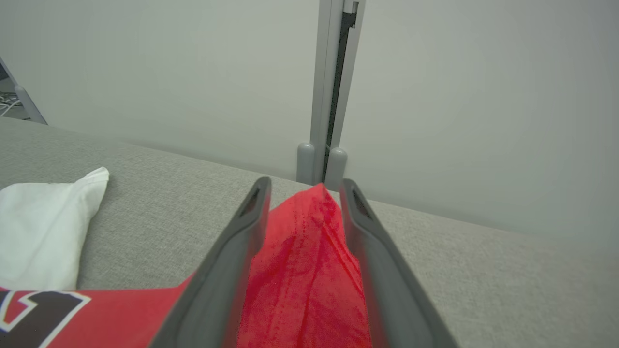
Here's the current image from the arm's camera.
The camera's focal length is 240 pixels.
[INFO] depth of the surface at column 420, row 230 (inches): 9
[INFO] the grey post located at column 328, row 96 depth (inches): 18
